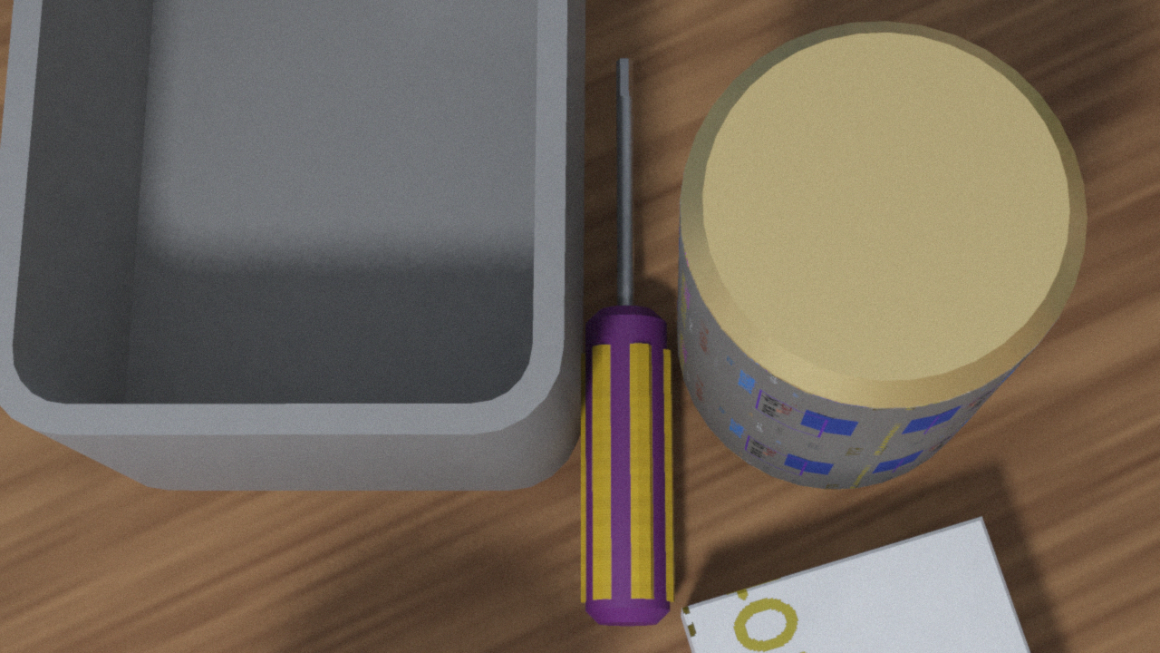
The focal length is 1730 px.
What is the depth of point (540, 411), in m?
0.347
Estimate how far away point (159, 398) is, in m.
0.422
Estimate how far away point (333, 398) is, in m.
0.420
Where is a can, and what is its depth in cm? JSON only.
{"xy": [869, 248], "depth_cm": 31.2}
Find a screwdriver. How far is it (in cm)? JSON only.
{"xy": [626, 431], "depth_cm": 39.7}
